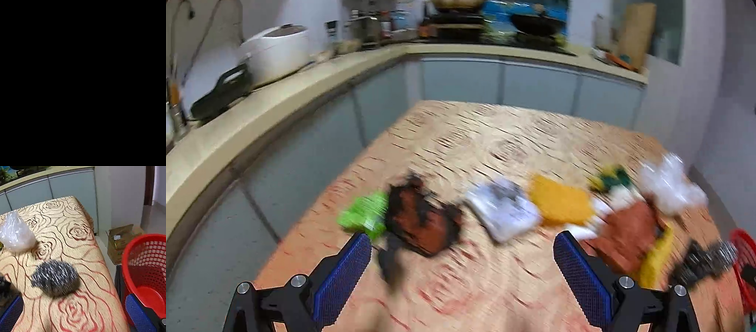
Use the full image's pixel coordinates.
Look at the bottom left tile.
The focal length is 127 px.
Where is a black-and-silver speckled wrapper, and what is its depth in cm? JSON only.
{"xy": [55, 277], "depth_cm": 15.6}
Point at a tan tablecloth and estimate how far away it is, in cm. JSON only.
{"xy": [75, 224], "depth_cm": 30.6}
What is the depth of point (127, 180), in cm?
71.2
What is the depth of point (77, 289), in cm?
18.3
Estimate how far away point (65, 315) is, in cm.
15.6
